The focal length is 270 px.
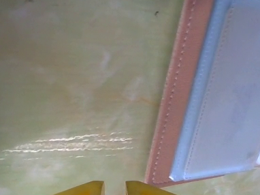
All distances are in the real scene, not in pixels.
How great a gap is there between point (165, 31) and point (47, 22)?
5.1 cm

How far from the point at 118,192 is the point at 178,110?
0.052m

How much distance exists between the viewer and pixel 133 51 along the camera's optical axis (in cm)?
11.3

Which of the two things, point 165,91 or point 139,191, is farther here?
point 165,91

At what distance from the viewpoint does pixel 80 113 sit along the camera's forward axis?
0.112m

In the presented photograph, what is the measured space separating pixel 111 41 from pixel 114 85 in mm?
19

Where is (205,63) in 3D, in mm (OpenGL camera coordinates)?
(34, 16, -125)

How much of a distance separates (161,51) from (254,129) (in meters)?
0.074

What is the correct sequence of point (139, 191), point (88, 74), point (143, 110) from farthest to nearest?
point (143, 110) > point (88, 74) > point (139, 191)

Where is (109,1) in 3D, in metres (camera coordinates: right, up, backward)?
(-0.008, 0.036, -0.100)

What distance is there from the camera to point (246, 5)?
4.73 inches

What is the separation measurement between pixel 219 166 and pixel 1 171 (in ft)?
0.365

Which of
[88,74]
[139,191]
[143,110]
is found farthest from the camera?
[143,110]

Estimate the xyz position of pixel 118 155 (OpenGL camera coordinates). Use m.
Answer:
(-0.006, -0.028, -0.130)

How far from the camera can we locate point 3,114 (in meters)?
0.097

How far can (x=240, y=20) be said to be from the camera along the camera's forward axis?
0.400 ft

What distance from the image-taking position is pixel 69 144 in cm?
11.4

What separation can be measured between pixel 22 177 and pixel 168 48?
0.276 ft

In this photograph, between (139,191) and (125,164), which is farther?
(125,164)

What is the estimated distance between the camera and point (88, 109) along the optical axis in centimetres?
11.3

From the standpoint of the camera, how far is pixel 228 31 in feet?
0.400

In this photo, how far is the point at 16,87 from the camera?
9.5cm

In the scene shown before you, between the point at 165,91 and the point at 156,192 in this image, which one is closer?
the point at 156,192
